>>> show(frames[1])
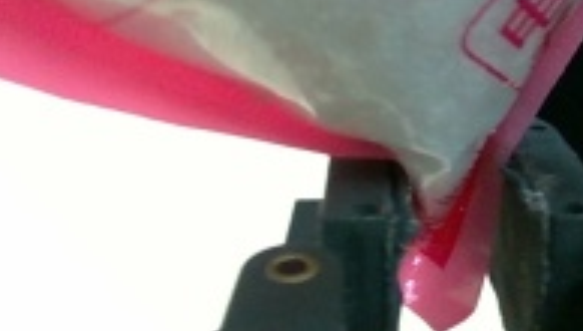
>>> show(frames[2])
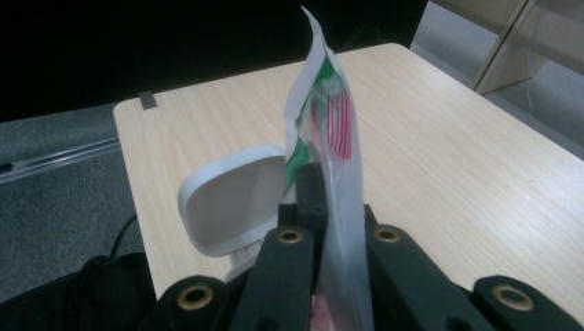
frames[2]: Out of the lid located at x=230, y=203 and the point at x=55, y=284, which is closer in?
The lid located at x=230, y=203.
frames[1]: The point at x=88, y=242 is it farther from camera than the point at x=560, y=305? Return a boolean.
True
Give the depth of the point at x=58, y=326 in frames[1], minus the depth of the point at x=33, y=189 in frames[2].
-0.792 m.
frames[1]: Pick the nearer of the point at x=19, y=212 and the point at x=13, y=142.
The point at x=19, y=212.
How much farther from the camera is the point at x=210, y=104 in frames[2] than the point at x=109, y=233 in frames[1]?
0.217 m.
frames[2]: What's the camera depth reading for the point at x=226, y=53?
1.087 m.
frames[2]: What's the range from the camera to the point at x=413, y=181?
0.395 m.
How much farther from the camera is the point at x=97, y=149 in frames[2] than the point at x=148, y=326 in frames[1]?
0.907 m.
